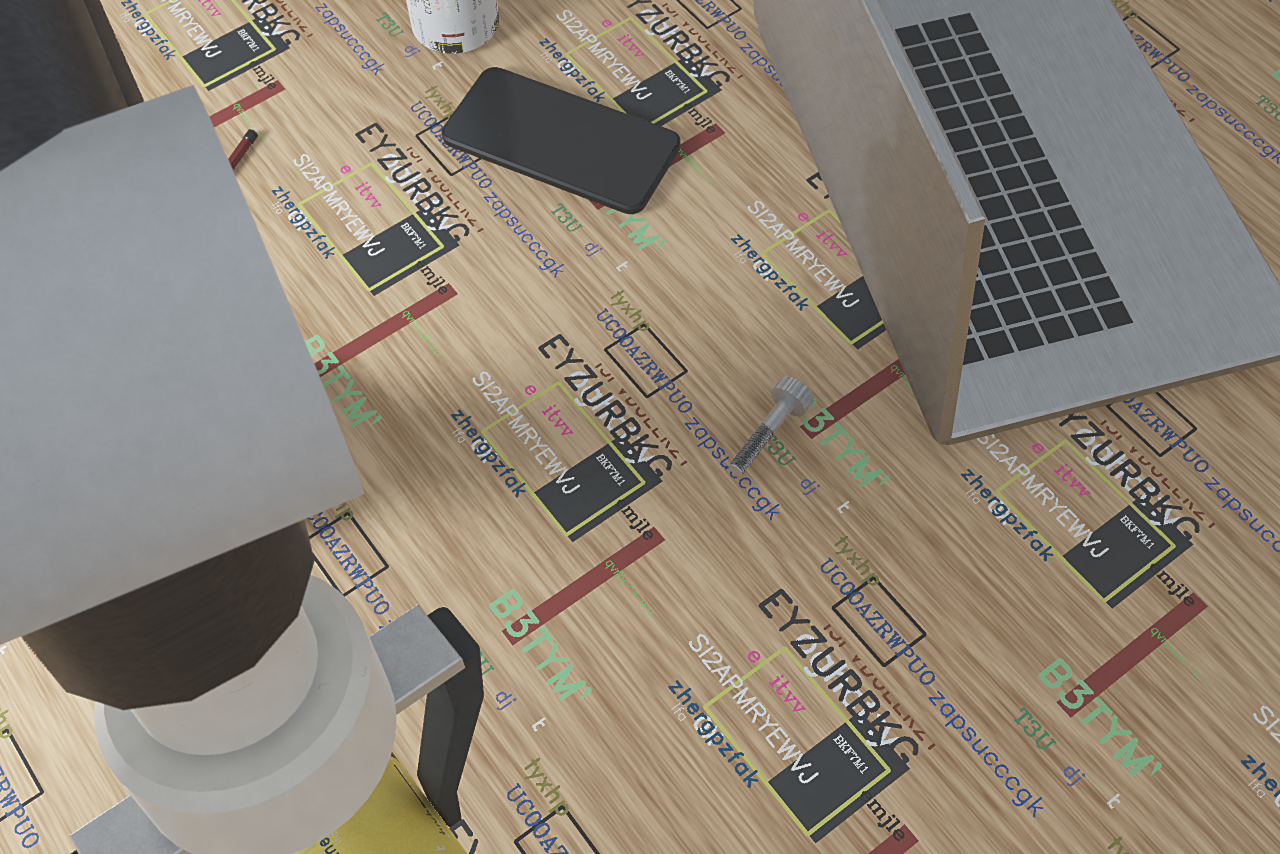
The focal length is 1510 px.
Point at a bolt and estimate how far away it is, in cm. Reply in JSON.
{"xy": [786, 404], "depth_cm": 87.5}
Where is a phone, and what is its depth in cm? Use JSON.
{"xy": [562, 140], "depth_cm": 98.6}
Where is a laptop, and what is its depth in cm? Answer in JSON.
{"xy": [1055, 187], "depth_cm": 95.5}
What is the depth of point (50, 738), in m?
0.800
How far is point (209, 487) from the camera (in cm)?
26.7
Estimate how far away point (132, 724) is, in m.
0.371
